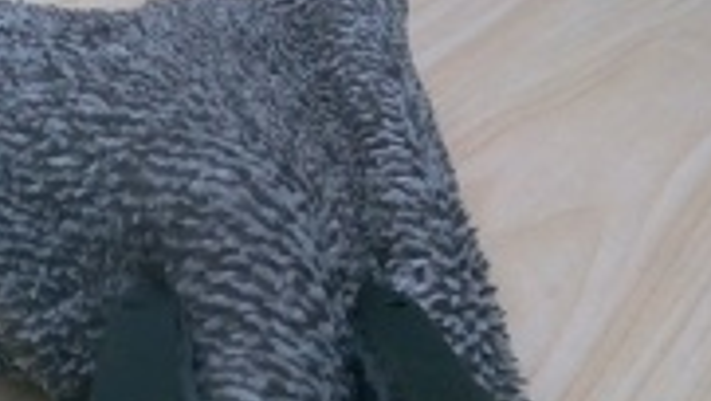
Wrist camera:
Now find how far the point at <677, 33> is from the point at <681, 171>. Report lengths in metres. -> 0.06 m
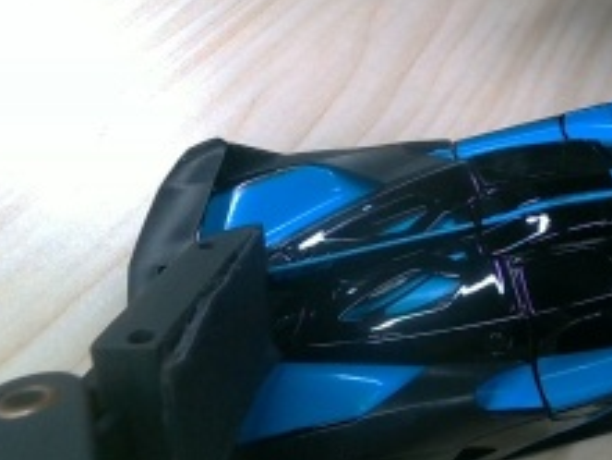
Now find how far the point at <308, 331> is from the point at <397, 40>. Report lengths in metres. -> 0.13 m
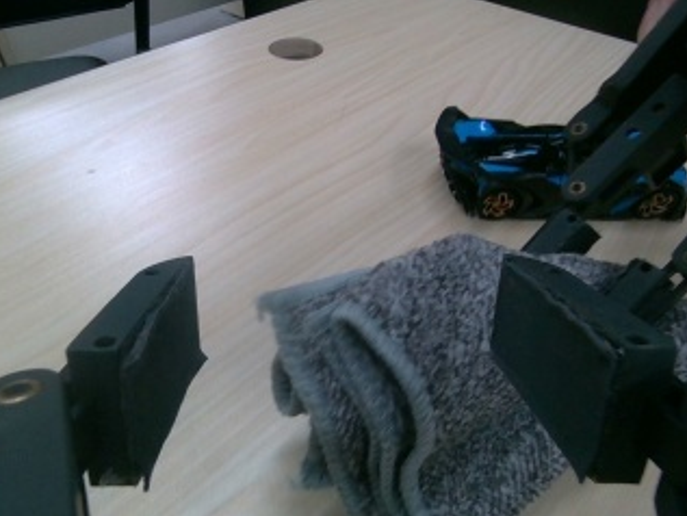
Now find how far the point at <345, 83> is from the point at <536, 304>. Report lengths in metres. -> 0.33 m
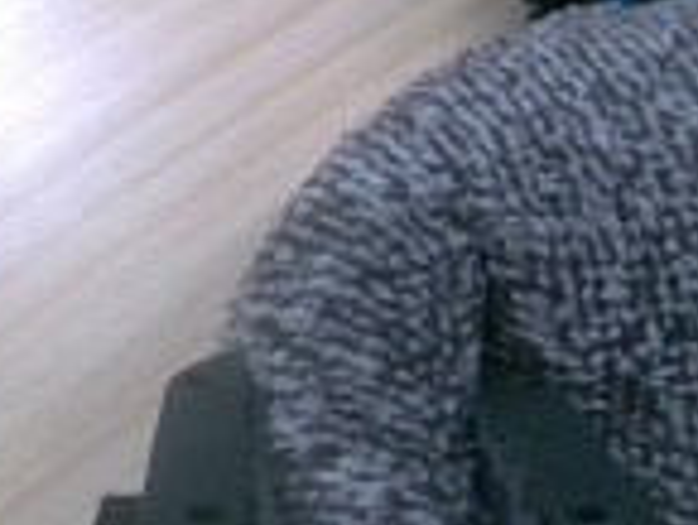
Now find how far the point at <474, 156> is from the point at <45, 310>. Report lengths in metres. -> 0.09 m
